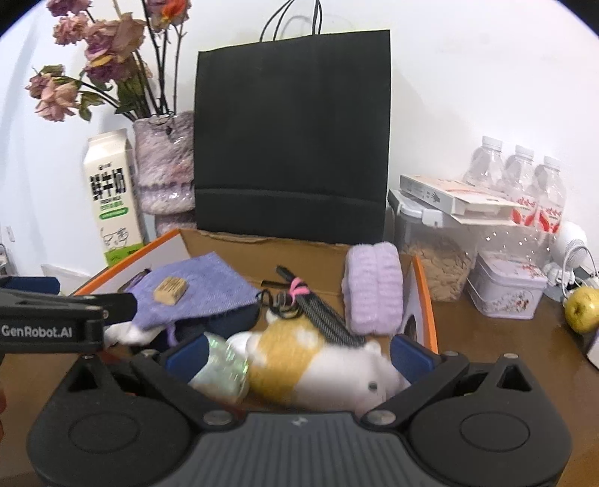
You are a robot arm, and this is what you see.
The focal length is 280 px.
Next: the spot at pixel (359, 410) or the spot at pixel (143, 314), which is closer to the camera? The spot at pixel (359, 410)
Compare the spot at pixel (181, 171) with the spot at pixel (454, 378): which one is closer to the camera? The spot at pixel (454, 378)
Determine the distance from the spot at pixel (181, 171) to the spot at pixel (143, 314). 8.8 in
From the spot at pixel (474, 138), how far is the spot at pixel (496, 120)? 2.0 in
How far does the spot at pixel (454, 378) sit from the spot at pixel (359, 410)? 4.4 in
